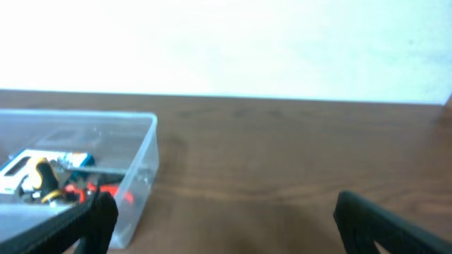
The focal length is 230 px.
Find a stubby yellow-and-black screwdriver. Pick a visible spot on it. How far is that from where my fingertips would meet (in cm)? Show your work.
Where the fingertips would meet: at (223, 210), depth ≈ 9.5 cm
Stubby yellow-and-black screwdriver: at (43, 177), depth ≈ 30.4 cm
Ahead = object depth − fingertip depth = 30.4 − 9.5 = 20.9 cm
Right of the fingertips ≈ -24.2 cm
Down from the fingertips ≈ 3.4 cm
Distance = √(ahead² + right² + down²) = √(20.9² + (-24.2)² + 3.4²) = 32.2 cm
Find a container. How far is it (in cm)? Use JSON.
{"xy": [114, 135], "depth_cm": 39.2}
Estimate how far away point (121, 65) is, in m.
0.595
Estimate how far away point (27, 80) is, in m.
0.647
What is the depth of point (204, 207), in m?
0.342
